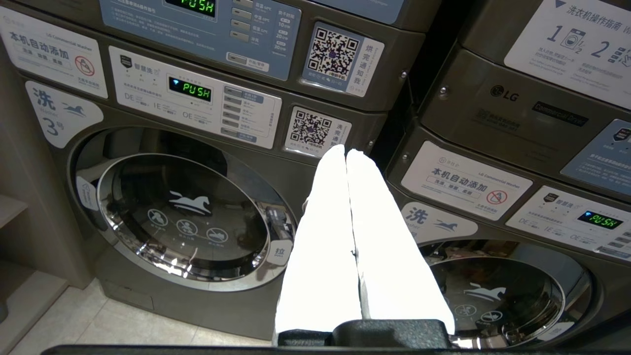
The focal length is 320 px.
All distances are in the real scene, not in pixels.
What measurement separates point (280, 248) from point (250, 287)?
0.203 m

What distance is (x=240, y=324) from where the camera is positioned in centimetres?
110.1

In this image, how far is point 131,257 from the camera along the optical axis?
2.935 ft

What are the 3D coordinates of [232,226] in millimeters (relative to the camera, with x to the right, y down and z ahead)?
(-195, 106, 778)

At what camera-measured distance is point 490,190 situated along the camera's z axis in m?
0.564

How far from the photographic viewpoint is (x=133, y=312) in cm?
114.9

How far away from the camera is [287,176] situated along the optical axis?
2.081 feet

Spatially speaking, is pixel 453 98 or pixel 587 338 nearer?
pixel 453 98

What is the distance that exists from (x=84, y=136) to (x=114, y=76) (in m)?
0.190

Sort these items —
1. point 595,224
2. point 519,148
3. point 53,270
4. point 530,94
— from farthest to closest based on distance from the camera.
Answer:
point 53,270, point 595,224, point 519,148, point 530,94

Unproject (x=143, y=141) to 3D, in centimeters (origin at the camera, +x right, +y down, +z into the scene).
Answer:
(-33.3, -7.9, 63.4)

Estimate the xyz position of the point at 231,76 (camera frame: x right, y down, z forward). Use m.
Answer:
(-0.127, -0.163, 0.504)

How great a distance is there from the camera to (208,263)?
0.893m

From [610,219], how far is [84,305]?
148.5 centimetres

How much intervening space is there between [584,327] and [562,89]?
2.342 ft

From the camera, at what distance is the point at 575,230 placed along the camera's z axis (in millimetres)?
586

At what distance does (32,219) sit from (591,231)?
134.2cm

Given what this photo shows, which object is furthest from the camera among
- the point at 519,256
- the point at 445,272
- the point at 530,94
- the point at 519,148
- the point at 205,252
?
the point at 205,252

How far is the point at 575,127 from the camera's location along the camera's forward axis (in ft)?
1.515

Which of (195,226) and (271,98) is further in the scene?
(195,226)

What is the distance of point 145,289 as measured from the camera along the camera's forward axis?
3.424 feet

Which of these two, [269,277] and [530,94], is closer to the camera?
[530,94]

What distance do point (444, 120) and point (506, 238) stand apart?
0.972ft
